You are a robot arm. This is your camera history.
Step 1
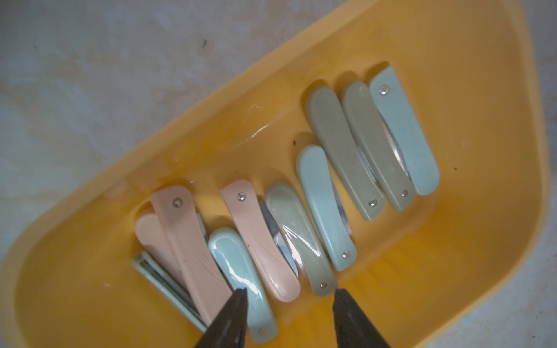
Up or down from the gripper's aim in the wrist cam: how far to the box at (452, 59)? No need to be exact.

Up by 10 cm.

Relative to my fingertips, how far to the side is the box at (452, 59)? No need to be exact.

Right by 9 cm.

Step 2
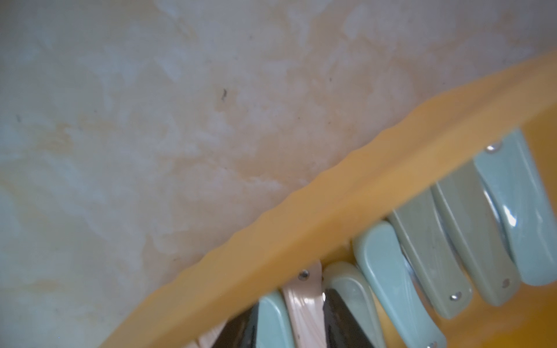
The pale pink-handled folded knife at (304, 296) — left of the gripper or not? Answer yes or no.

No.

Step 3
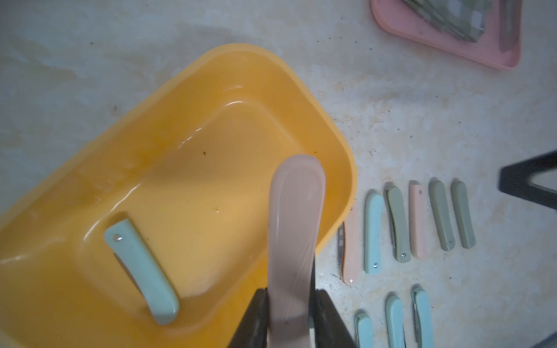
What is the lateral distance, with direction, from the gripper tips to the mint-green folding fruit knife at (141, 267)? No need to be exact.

Left by 12 cm.

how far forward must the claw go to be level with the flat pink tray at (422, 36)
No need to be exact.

28 cm.

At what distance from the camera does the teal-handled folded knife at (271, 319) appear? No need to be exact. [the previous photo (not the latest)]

10 cm.

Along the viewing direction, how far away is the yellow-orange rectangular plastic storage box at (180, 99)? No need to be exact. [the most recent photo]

15 cm.

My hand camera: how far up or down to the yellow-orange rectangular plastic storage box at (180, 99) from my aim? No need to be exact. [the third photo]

Up by 7 cm.

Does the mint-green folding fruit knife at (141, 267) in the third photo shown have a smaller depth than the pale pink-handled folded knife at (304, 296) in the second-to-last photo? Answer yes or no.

No.

